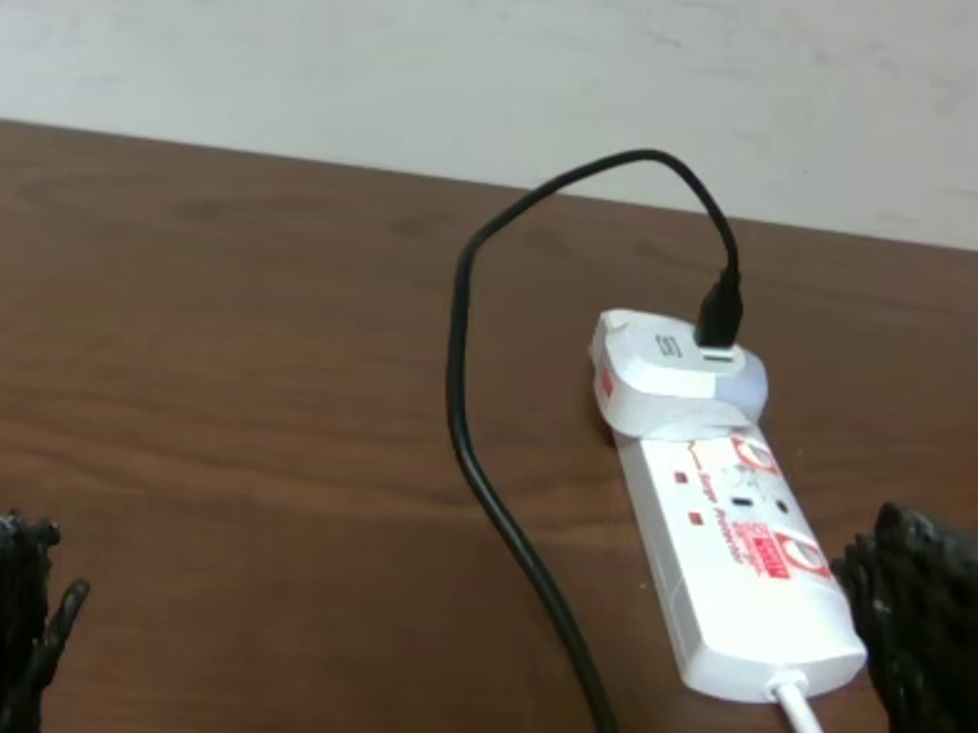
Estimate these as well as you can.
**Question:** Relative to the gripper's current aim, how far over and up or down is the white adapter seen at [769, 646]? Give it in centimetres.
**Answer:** right: 10.7, then down: 14.0

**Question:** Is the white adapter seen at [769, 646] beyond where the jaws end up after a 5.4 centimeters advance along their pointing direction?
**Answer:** Yes

